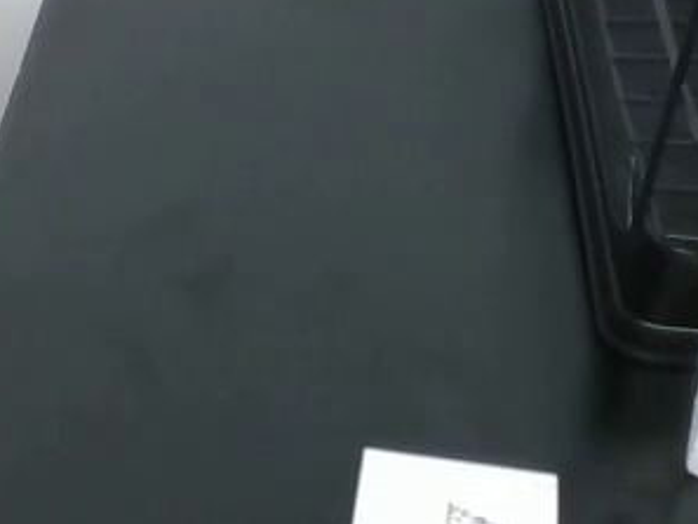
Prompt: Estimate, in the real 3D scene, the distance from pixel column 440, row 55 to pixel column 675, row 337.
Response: 20.6 centimeters

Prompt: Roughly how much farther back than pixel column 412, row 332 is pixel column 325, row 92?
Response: 11.5 centimeters

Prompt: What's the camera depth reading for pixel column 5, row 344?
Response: 45.2 centimeters

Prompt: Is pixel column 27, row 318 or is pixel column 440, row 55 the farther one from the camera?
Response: pixel column 440, row 55

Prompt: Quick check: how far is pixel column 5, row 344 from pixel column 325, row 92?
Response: 19.4 centimeters

